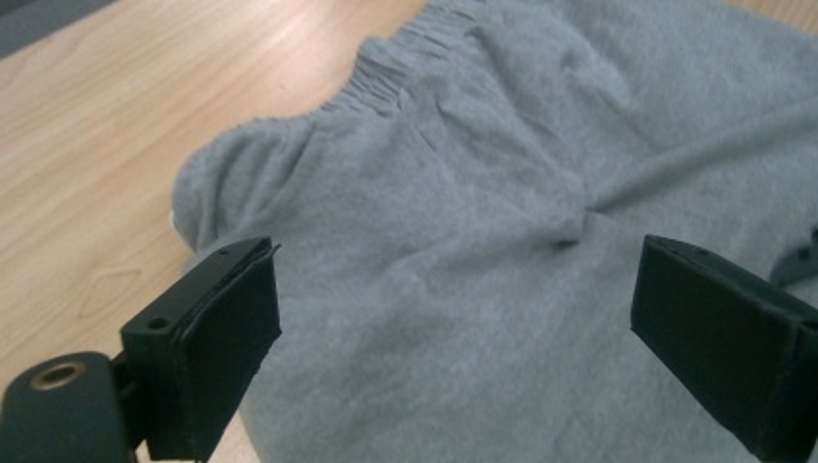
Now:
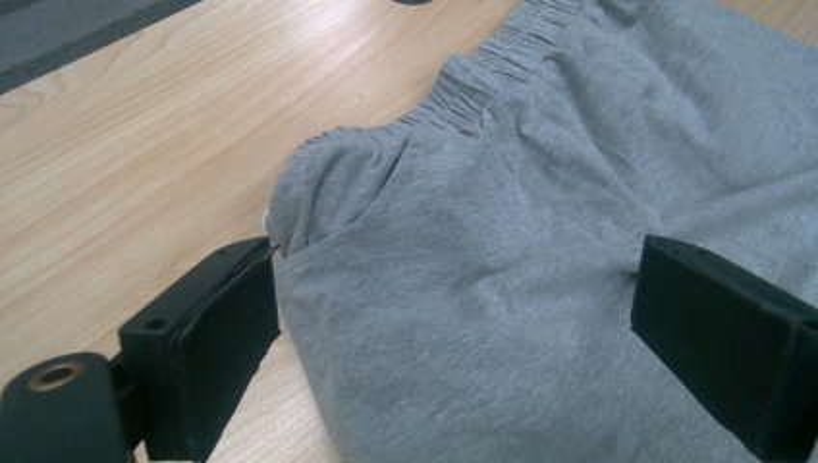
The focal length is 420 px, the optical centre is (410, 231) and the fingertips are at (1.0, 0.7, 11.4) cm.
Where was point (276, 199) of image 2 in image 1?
[178, 194]
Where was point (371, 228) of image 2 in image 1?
[282, 217]
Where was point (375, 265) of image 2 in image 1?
[290, 254]
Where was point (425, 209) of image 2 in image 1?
[338, 193]
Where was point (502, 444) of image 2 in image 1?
[420, 426]
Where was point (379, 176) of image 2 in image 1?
[285, 163]
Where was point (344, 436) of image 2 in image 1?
[257, 433]
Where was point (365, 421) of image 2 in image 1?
[278, 415]
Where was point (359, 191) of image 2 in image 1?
[266, 180]
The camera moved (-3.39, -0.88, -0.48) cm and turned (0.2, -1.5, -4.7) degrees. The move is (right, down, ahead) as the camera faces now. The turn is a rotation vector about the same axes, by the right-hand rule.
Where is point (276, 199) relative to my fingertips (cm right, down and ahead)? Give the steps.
In image 1: (178, 194)
Lens distortion: small
Corrected for the turn = (178, 194) rotated by (-0.2, 1.5, 4.7) degrees = (196, 178)
Shift in x = 196 - 276 = -80 px
Pixels from centre = 196 - 410 = -214 px
Depth = (focal length * move right - pixels from centre * move ahead) / shift = (420 * (-3.39) - (-214) * (-0.48)) / (-80) = (-1423.8 - 102.72) / (-80) = -1526.52 / (-80) = 19.1 cm
Right of the camera = (x - centre x) * depth / focal length = (276 - 410) * 19.1 / 420 = -6.1 cm
Down from the camera = (y - centre y) * depth / focal length = (199 - 231) * 19.1 / 420 = -1.5 cm
Offset = (right, down, depth) - fingertips = (-6.1, -1.5, 19.1) - (1.0, 0.7, 11.4) = (-7.1, -2.2, 7.7) cm
Between the fingers? no
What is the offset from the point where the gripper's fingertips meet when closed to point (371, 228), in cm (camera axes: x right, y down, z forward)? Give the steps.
In image 1: (282, 217)
Lens distortion: small
Corrected for the turn = (282, 217) rotated by (-0.2, 1.5, 4.7) degrees = (295, 209)
Shift in x = 295 - 371 = -76 px
Pixels from centre = 295 - 410 = -115 px
Depth = (focal length * move right - pixels from centre * move ahead) / shift = (420 * (-3.39) - (-115) * (-0.48)) / (-76) = (-1423.8 - 55.2) / (-76) = -1479 / (-76) = 19.5 cm
Right of the camera = (x - centre x) * depth / focal length = (371 - 410) * 19.5 / 420 = -1.8 cm
Down from the camera = (y - centre y) * depth / focal length = (228 - 231) * 19.5 / 420 = -0.1 cm
Offset = (right, down, depth) - fingertips = (-1.8, -0.1, 19.5) - (1.0, 0.7, 11.4) = (-2.8, -0.8, 8.1) cm
Between the fingers? no
